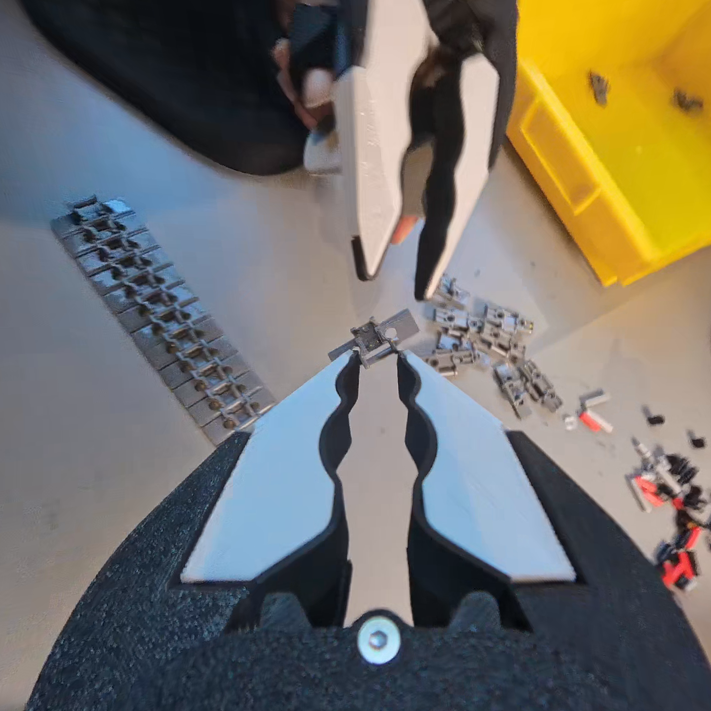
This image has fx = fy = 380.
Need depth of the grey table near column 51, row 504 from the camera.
176 mm

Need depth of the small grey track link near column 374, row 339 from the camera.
153 mm

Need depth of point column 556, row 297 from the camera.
282 mm

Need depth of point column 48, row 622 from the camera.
160 mm

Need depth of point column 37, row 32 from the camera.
259 mm

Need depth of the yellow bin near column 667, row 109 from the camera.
389 mm

